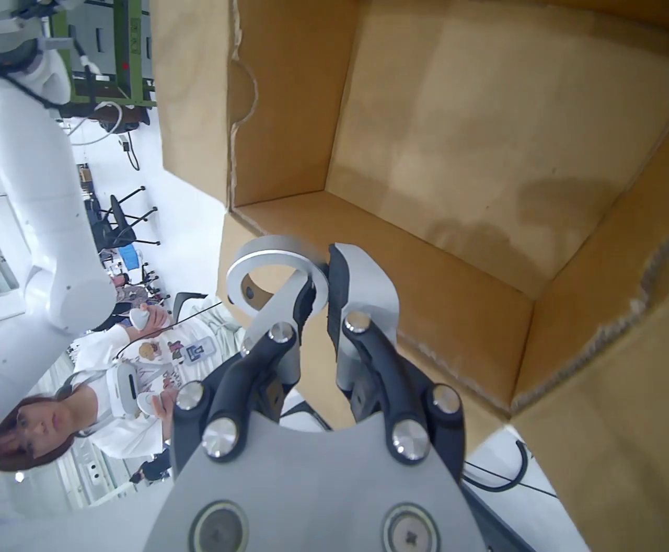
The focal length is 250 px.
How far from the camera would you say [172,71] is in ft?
0.809

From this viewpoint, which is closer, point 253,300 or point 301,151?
point 253,300

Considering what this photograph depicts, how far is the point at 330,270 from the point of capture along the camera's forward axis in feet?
0.372

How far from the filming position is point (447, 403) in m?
0.065

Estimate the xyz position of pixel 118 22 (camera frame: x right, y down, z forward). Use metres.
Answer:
(-1.010, -1.230, 1.109)

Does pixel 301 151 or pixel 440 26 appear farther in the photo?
pixel 301 151

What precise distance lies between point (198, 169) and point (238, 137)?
0.067 m

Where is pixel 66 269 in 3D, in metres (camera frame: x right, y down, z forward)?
(-0.360, 0.002, 0.337)

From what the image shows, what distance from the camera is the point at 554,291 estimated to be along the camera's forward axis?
20.0 cm

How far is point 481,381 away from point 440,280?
0.337 ft

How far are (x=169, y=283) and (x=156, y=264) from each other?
416 millimetres

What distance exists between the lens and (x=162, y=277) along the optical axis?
10.958ft

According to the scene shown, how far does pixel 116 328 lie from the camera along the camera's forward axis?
2.754 ft

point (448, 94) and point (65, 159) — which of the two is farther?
point (65, 159)

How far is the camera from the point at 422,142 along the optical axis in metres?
0.260

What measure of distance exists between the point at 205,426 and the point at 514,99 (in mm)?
296

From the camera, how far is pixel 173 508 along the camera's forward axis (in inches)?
1.79

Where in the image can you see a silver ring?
(260, 256)
